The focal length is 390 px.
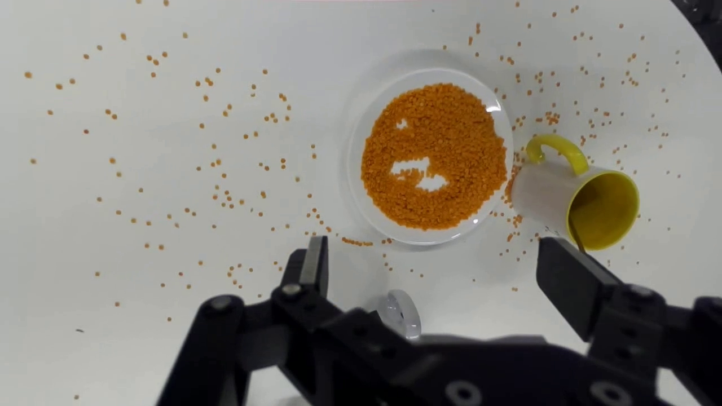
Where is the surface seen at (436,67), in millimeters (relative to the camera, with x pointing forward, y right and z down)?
(398, 84, -139)

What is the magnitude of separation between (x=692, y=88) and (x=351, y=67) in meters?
0.426

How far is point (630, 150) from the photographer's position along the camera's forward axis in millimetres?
476

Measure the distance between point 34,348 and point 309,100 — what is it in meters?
0.369

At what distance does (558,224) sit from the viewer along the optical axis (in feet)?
1.293

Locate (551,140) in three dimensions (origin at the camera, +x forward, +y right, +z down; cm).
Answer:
(39.2, 20.0, -6.3)

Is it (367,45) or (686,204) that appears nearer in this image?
(367,45)

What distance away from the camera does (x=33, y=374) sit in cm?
39.2

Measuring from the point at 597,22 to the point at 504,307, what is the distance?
349mm

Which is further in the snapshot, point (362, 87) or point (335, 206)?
point (335, 206)

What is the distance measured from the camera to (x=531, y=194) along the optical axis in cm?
42.7

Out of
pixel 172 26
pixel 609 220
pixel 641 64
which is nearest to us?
pixel 172 26

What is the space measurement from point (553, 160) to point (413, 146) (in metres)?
0.152

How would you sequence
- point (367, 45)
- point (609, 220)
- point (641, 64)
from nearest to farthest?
point (367, 45) < point (609, 220) < point (641, 64)

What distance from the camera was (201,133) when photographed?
0.367 m

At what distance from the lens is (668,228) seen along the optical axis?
0.522 m

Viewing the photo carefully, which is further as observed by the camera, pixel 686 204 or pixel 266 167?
pixel 686 204

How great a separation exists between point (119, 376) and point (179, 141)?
0.262 metres

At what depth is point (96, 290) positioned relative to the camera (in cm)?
38.4

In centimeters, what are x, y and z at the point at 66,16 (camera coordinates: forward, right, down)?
(32.2, -24.0, -15.5)

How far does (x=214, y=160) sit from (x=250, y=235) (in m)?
0.085

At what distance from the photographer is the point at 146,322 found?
1.321 feet

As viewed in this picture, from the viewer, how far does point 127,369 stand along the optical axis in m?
0.411
